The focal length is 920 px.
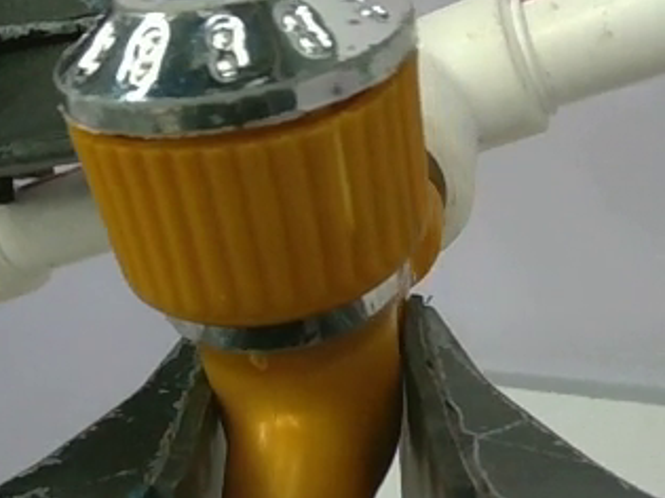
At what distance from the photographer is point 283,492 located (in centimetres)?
10.4

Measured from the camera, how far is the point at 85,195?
0.737 feet

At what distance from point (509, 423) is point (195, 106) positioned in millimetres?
46

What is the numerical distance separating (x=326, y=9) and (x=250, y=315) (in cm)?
3.3

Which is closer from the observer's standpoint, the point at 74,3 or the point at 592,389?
the point at 74,3

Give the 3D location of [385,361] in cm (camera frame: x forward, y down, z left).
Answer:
(11.0, 1.3, -0.6)

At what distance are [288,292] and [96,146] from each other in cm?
2.5

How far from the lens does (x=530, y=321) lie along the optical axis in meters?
0.713

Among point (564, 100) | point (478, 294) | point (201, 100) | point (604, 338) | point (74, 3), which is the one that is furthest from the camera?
point (478, 294)

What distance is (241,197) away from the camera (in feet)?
0.293

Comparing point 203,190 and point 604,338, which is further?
point 604,338

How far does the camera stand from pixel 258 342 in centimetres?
10.0

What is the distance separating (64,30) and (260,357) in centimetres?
8.9

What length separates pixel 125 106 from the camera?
8.6 cm

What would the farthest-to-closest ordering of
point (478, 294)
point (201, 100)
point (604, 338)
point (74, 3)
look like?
point (478, 294), point (604, 338), point (74, 3), point (201, 100)

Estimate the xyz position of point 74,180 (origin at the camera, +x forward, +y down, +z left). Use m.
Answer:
(0.227, -0.017, 0.064)

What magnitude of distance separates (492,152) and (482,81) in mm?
460

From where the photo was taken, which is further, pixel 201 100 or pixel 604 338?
pixel 604 338

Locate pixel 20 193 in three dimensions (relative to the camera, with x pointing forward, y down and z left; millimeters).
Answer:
(230, -14, 79)

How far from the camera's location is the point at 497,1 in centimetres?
18.9

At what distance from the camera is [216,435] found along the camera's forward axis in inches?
4.03

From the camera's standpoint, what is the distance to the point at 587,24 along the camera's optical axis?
182mm
